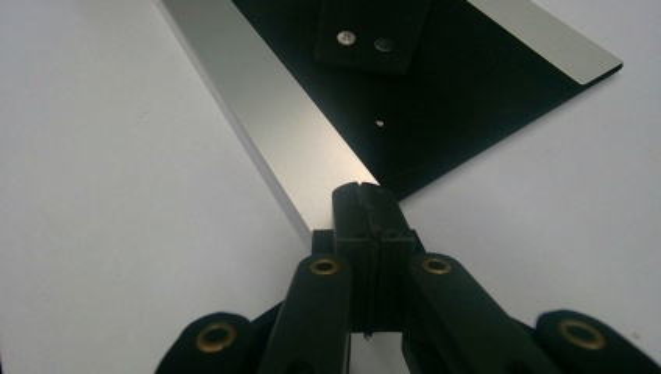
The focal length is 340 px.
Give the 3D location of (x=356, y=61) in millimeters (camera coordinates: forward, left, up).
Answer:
(138, -11, 51)

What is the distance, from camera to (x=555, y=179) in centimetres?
12.6

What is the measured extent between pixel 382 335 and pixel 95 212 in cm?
10.2

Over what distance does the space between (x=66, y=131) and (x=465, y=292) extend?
15.1 cm

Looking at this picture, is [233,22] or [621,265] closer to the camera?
[621,265]

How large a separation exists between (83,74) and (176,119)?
52mm

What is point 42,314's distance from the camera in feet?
0.323

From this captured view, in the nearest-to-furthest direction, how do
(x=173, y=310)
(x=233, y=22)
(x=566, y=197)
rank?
(x=173, y=310) → (x=566, y=197) → (x=233, y=22)

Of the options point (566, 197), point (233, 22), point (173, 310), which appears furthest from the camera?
point (233, 22)

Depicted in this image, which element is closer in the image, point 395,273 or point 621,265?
point 395,273

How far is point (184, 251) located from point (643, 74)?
8.31 inches

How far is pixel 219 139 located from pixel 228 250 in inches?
1.80

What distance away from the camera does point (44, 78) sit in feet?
0.473

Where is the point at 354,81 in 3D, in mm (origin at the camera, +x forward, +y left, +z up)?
(133, -10, 41)

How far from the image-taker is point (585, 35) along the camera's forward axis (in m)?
0.170

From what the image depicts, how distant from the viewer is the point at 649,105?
0.482ft

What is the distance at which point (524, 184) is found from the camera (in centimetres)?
12.5

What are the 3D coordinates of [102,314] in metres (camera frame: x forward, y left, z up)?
(0.099, 0.067, -0.038)

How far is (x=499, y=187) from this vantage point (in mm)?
124

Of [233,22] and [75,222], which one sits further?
[233,22]

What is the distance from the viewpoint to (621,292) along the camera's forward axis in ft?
0.350

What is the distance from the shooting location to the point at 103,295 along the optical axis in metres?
0.101

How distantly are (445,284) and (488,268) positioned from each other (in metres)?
0.058
